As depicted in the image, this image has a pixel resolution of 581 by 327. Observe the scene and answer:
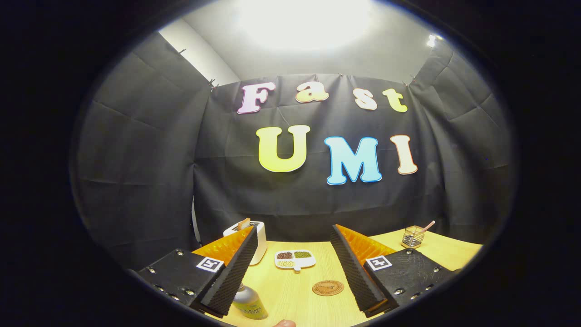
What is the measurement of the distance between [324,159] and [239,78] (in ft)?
6.731

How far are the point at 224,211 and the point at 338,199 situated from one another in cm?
63.8

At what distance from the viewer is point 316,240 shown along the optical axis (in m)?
0.699

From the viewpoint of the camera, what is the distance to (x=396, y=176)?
73.6 centimetres

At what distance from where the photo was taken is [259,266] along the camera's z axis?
41.6 centimetres

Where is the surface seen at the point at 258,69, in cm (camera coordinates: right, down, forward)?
(-51.4, -161.2, 159.5)

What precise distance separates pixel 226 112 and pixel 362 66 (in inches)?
73.74

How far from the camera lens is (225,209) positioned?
75.8 cm

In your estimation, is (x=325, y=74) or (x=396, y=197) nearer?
(x=396, y=197)

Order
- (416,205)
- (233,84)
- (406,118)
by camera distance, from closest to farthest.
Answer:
(416,205) → (406,118) → (233,84)

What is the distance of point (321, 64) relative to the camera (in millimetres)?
1470

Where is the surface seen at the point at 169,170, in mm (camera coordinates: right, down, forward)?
(-706, 4, 613)

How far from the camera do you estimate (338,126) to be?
81.8 cm

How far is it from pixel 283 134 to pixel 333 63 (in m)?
1.614

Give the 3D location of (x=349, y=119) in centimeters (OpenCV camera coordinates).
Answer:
(32.9, -34.9, 82.2)

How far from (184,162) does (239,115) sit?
1.631ft

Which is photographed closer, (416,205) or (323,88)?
(416,205)

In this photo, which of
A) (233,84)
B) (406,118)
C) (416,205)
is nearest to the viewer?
(416,205)

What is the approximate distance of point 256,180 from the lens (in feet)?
2.553

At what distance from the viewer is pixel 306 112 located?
0.847 m

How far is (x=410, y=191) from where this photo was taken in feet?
2.334

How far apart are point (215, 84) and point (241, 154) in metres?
0.966
